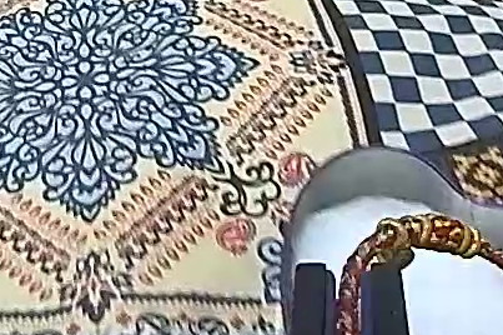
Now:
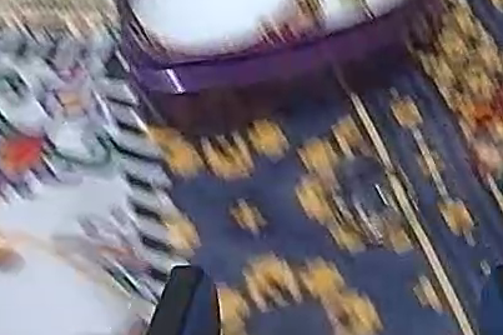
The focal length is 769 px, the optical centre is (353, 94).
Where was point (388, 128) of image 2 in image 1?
out of view
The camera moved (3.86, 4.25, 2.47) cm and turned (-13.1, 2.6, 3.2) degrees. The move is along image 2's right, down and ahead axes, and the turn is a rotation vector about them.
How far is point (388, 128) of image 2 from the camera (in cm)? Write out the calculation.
Same point in image 1: out of view, so can't triangulate
Depth by eye ≈ 21.8 cm
